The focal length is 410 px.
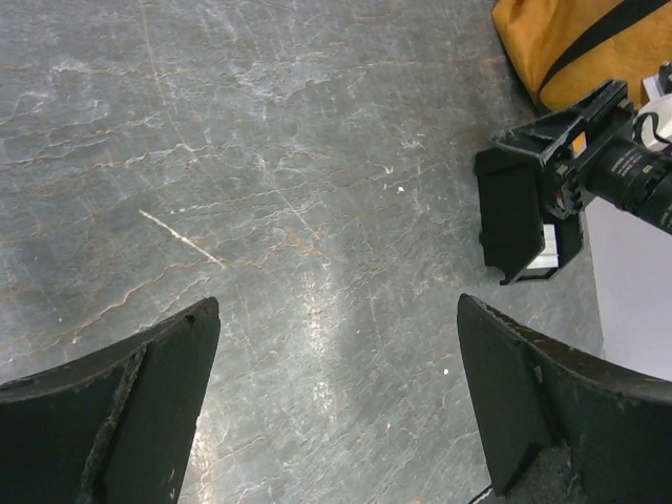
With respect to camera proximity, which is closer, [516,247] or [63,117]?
[63,117]

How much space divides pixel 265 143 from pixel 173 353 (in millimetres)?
253

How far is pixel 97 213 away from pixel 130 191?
0.025 m

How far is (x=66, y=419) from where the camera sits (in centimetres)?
6.7

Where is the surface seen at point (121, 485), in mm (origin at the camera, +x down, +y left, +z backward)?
(47, 45, -83)

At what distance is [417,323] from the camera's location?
426mm

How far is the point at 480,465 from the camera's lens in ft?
1.546

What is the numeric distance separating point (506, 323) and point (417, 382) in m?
0.324

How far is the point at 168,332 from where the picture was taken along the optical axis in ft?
0.353

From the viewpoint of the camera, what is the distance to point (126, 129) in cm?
26.6

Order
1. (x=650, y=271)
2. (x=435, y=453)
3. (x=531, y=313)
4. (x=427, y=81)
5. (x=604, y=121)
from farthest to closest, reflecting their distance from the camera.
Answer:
(x=650, y=271)
(x=531, y=313)
(x=427, y=81)
(x=435, y=453)
(x=604, y=121)

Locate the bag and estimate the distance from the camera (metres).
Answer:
[572,43], 0.531 metres

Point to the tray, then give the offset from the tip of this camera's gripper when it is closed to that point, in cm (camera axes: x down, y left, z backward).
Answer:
[515,215], offset (-6.3, -20.3, -32.7)

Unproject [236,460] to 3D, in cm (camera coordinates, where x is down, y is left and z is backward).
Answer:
(14.8, 7.5, -29.2)

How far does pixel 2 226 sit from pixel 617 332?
0.892 metres

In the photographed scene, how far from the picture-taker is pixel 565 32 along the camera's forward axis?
53.9 cm

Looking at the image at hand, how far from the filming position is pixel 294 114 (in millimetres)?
353

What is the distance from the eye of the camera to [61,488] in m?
0.069
